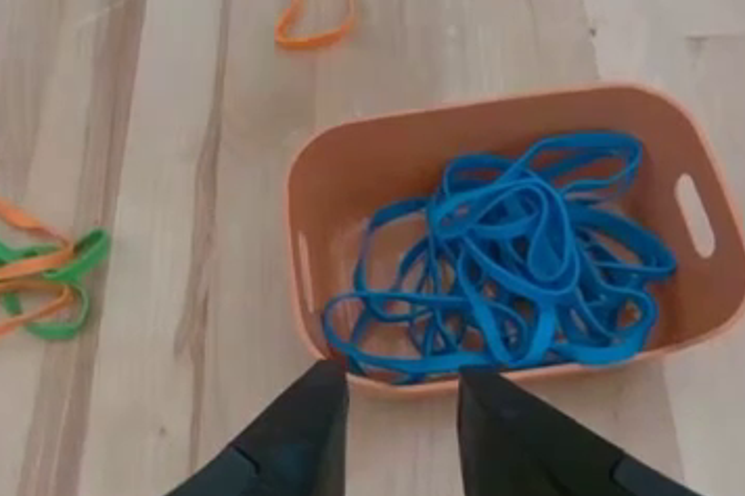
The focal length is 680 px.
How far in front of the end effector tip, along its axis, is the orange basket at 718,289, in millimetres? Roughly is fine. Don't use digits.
One hundred twenty-four millimetres
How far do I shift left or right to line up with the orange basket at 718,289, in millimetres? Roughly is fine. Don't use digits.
One hundred twenty millimetres right
